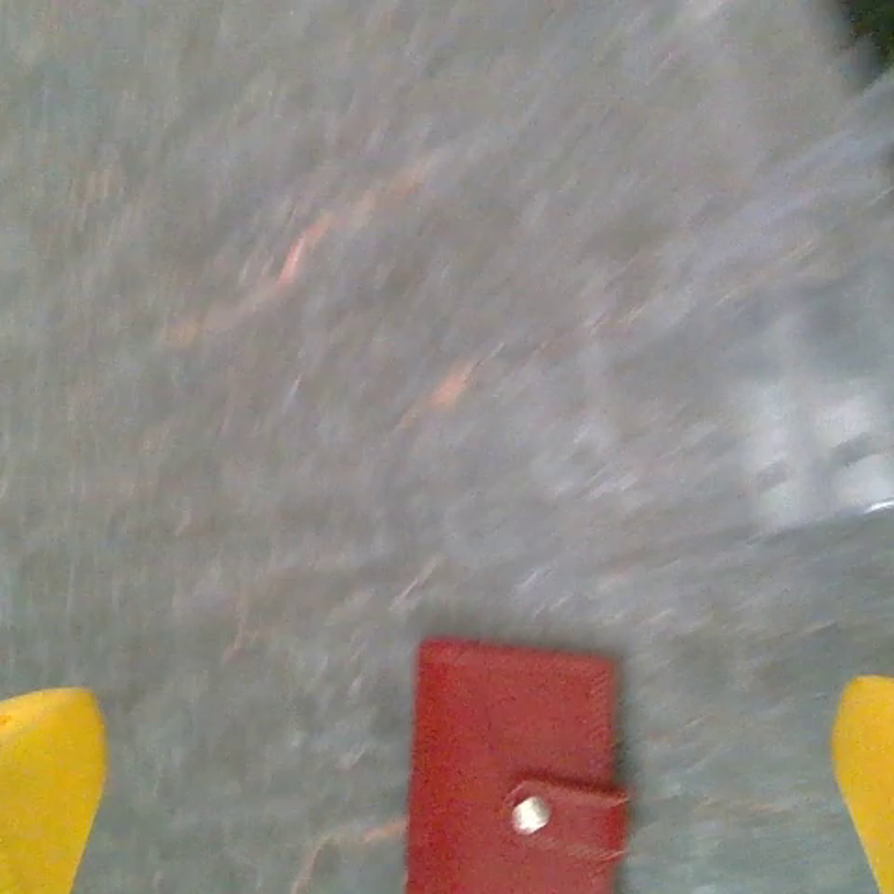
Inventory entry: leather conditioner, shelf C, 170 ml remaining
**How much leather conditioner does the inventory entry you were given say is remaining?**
The entry says 170 ml of leather conditioner is remaining.

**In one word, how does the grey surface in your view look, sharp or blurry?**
Blurry

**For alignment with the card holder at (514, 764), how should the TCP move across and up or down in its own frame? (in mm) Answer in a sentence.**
It needs 18 mm right and 143 mm down.

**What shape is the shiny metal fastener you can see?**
Small and round

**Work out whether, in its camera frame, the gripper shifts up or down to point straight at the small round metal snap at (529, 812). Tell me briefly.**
Direction: down.

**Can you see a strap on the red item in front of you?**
Yes, the red item has a strap on it.

